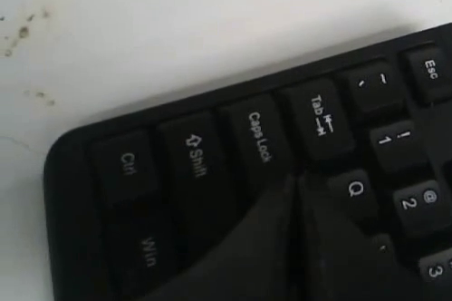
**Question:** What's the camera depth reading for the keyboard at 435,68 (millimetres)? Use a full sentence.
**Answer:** The estimated depth of the keyboard at 435,68 from the camera is 140 mm.

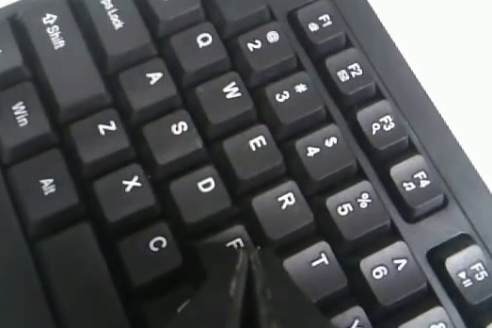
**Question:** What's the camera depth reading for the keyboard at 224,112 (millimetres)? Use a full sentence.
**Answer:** The estimated depth of the keyboard from the camera is 137 mm.

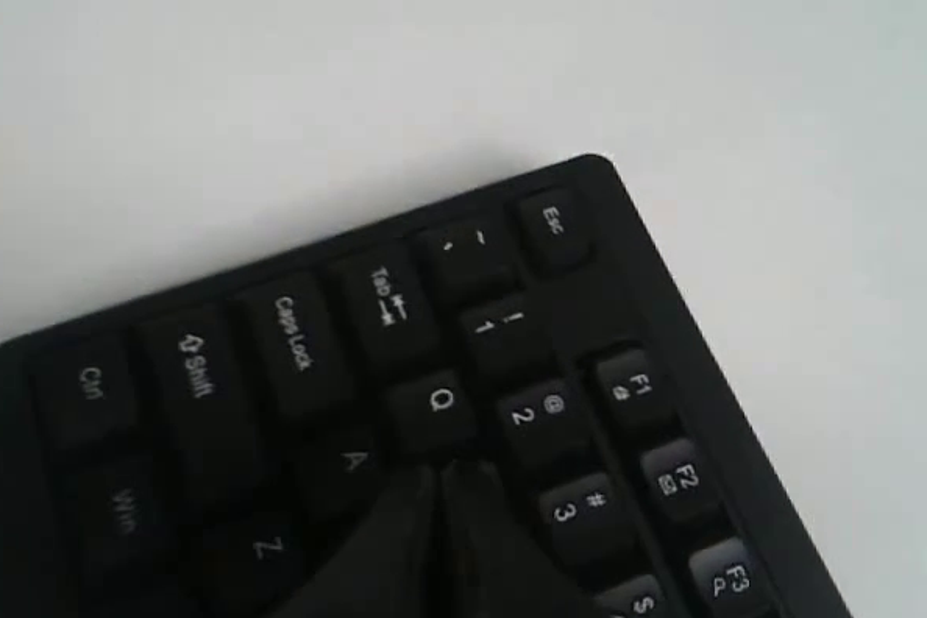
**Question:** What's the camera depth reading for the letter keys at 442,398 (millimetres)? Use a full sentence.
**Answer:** The estimated depth of the letter keys at 442,398 from the camera is 145 mm.

